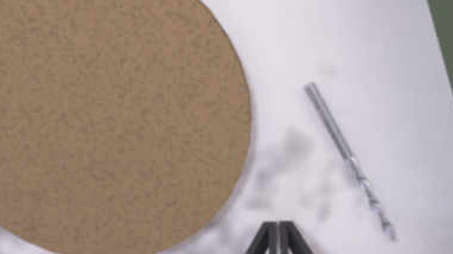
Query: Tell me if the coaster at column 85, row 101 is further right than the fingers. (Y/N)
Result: N
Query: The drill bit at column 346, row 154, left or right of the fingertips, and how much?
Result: That's 1.8 cm right.
